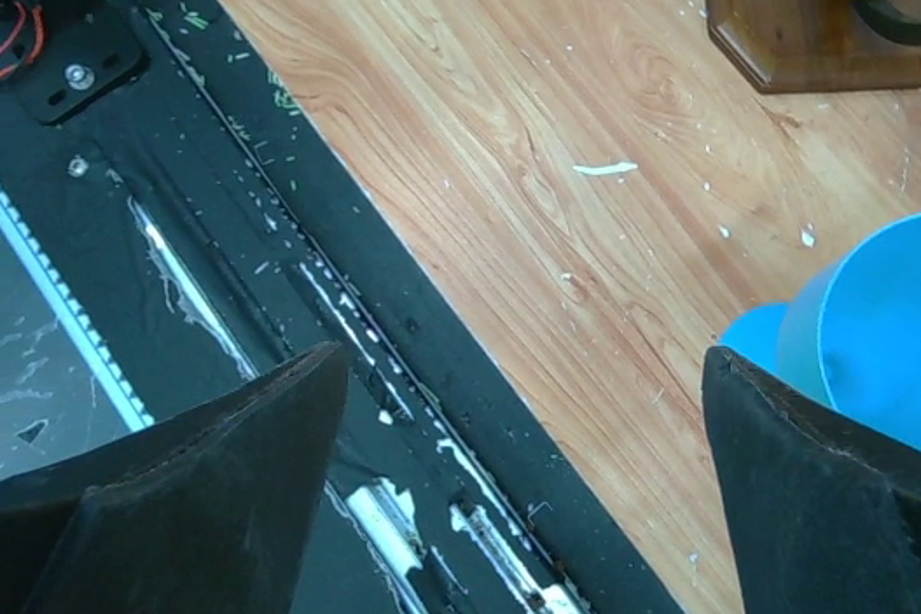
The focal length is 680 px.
- Would a 400mm advance of the TCP along its approach vector fall short of the black rail at <207, 209>? Return a boolean.
- false
- left or right for the black rail at <207, 209>
- left
